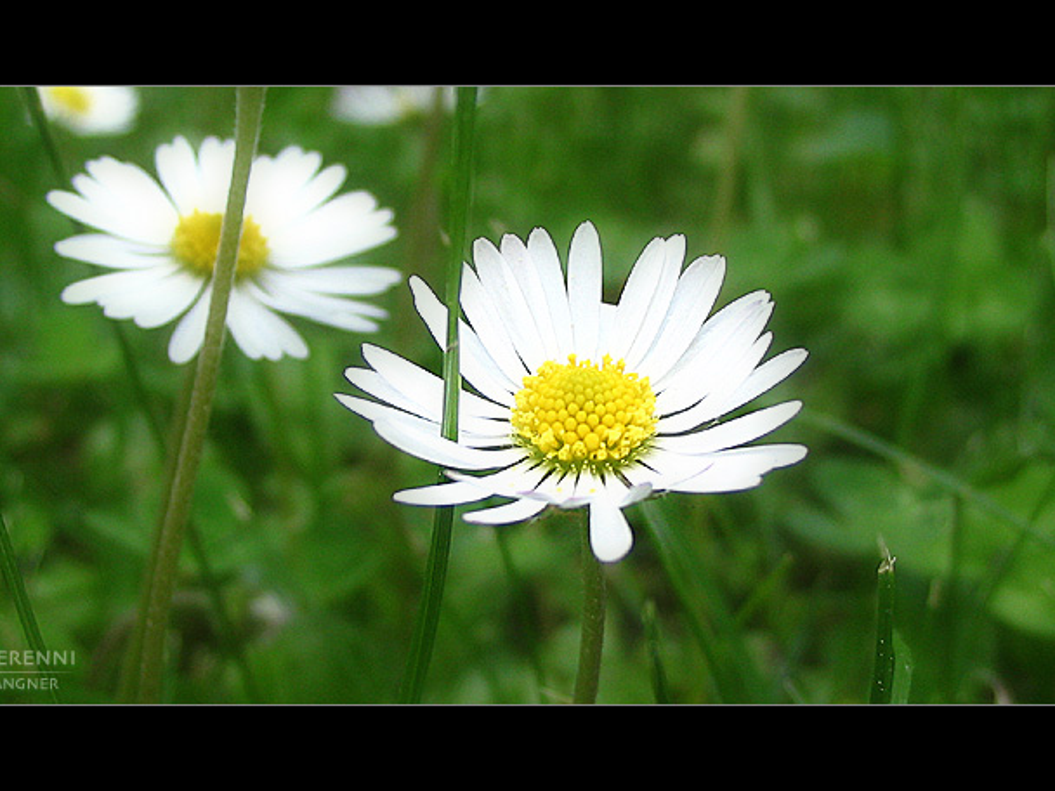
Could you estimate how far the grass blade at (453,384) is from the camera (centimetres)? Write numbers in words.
nine centimetres

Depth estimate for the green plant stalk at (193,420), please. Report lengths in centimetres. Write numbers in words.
ten centimetres

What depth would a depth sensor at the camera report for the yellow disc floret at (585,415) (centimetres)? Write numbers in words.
nine centimetres

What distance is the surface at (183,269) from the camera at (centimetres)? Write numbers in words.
eleven centimetres

